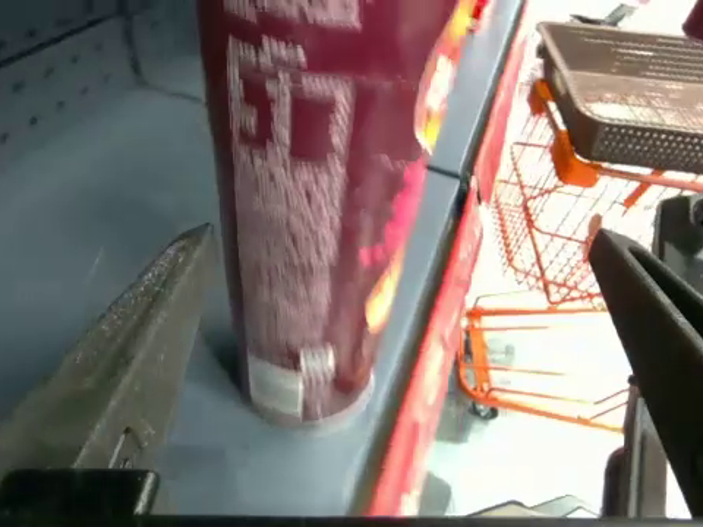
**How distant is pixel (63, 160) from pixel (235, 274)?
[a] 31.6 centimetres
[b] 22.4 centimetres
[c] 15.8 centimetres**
b

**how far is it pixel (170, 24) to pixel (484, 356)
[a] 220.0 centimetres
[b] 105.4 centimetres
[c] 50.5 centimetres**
b

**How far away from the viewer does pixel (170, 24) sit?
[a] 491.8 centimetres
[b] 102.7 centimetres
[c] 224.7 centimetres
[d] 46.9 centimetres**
d

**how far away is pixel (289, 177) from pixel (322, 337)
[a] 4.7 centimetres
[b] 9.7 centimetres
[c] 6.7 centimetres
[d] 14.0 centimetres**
c

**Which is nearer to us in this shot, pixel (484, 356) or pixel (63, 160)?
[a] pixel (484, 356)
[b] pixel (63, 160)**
b

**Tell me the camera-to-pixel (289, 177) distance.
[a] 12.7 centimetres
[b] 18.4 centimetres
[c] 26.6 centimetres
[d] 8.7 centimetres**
a

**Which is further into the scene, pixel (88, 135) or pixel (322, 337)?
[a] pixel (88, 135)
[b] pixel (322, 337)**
a

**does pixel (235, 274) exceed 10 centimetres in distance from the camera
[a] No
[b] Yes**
b

